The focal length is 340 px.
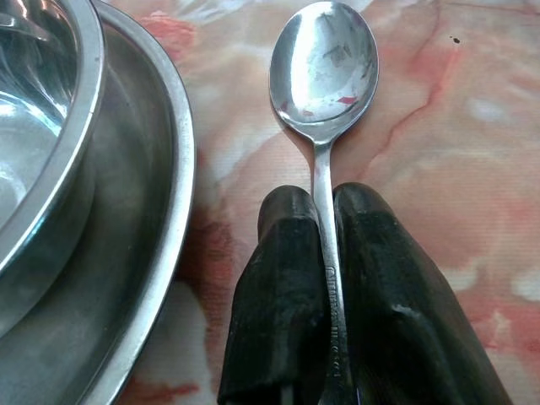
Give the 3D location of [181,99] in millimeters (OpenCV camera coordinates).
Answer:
(-24, -28, 92)

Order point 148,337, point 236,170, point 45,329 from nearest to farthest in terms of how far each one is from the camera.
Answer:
point 148,337, point 45,329, point 236,170

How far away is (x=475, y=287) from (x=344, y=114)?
0.209 ft

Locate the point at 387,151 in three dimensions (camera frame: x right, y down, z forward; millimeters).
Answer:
(40, -17, 115)

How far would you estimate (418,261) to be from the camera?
0.06 meters

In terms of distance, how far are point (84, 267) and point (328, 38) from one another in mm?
106

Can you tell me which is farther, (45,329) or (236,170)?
(236,170)

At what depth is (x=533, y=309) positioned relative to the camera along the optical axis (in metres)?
0.09

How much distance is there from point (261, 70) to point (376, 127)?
0.167 feet

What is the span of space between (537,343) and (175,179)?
0.09 metres

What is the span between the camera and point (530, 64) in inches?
4.80

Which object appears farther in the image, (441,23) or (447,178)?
(441,23)

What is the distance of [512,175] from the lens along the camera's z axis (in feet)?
0.34

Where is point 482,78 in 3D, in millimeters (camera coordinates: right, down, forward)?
(79, -45, 124)

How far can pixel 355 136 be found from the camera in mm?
120

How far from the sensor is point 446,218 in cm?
10.0

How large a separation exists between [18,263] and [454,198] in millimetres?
111

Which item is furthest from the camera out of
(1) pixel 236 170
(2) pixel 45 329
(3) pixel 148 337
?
(1) pixel 236 170

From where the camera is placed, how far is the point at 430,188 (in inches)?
4.12

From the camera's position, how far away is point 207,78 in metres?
0.14

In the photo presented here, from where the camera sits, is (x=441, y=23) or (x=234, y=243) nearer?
(x=234, y=243)

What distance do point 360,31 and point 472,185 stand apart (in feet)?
0.21

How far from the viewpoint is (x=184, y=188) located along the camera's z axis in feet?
0.25
